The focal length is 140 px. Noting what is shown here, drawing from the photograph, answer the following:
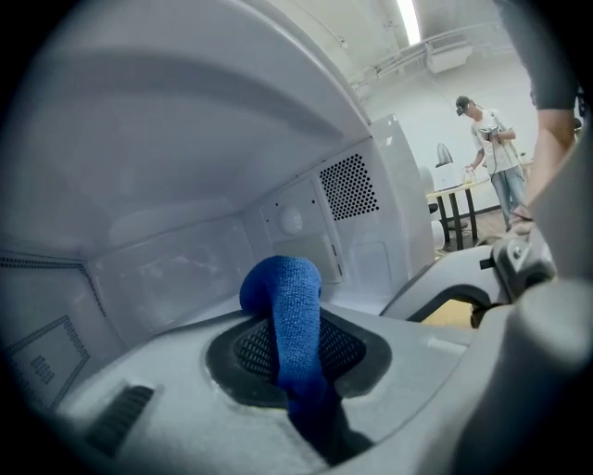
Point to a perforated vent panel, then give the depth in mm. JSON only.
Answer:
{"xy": [350, 186], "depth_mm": 129}

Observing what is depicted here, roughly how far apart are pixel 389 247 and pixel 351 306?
91 mm

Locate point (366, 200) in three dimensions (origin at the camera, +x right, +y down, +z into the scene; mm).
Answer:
(67, -32, 123)

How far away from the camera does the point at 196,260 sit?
0.214 metres

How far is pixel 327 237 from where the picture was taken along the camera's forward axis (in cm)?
16.1

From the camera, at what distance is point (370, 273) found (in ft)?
0.458

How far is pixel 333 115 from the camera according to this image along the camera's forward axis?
0.066 m

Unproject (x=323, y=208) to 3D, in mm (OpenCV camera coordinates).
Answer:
(31, -30, 153)

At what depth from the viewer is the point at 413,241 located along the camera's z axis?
0.437 feet

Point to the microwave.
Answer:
[185, 176]

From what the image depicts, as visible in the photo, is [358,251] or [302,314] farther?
[358,251]

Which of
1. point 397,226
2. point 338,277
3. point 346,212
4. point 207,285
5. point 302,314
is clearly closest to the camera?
point 302,314

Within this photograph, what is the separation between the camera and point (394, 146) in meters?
0.118

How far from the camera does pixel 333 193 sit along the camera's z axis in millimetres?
141

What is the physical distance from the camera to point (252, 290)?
0.270 feet

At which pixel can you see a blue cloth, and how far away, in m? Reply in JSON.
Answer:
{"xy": [296, 320], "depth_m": 0.065}

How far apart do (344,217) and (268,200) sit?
0.388ft

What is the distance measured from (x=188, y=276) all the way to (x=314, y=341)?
23.5cm

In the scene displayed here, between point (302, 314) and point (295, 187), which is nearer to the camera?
point (302, 314)

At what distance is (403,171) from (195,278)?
33.7cm
